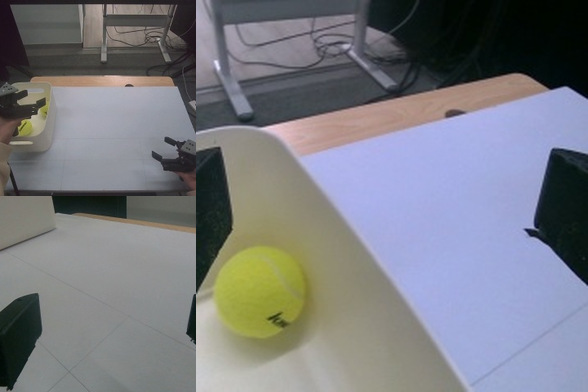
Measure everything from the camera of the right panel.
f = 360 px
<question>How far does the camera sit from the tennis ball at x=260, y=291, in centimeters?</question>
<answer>24.3 cm or so.</answer>
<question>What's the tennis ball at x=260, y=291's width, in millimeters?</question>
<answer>About 66 mm across.</answer>
